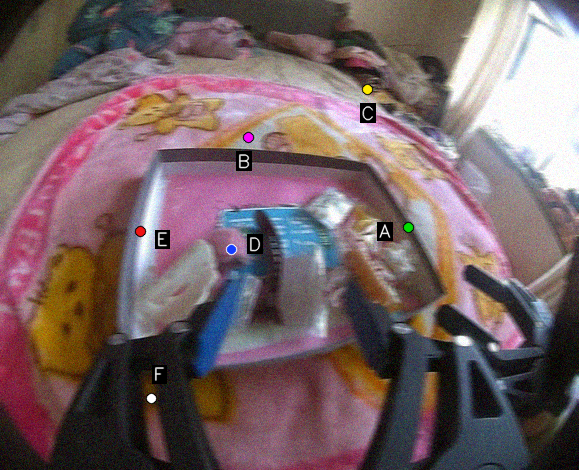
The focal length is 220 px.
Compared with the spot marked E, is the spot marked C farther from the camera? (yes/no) yes
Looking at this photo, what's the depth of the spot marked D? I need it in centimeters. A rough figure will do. 17 centimeters
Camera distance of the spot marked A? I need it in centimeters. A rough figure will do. 26 centimeters
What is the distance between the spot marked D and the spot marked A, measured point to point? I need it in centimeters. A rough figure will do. 22 centimeters
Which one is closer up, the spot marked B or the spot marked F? the spot marked F
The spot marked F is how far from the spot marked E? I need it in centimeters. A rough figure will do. 14 centimeters
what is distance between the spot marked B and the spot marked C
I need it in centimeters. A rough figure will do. 137 centimeters
